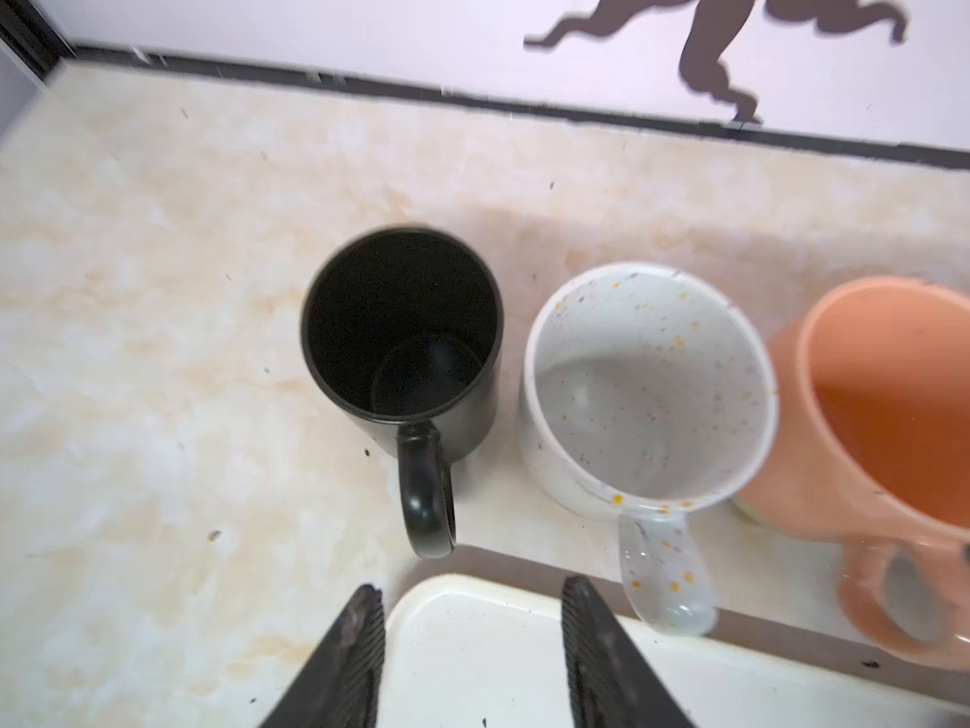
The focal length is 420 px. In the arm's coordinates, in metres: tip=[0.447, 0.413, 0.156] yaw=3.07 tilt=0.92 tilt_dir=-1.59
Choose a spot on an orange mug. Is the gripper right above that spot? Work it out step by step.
Orange mug: at (931, 420)
Going straight down, the gripper lands at: (486, 588)
Gap right in the image ≈ 0.199 m
Gap up in the image ≈ 0.060 m
Image right, in the arm's axes = (cos(yaw), sin(yaw)) = (cos(3.07), sin(3.07)) = (-0.997, 0.072)
Image up, in the arm's axes = (-sin(yaw), cos(yaw)) = (-0.072, -0.997)
Move = gap right · image right + gap up · image up = 0.199 · (-0.997, 0.072) + 0.060 · (-0.072, -0.997) = (-0.203, -0.045) m
New position = tip + move = (0.447, 0.413) + (-0.203, -0.045) = (0.244, 0.368) m
Length of the move = √((-0.203)² + (-0.045)²) = 0.208 m
Lined up (within 0.02 m)? 0.208 ≥ 0.02, so no
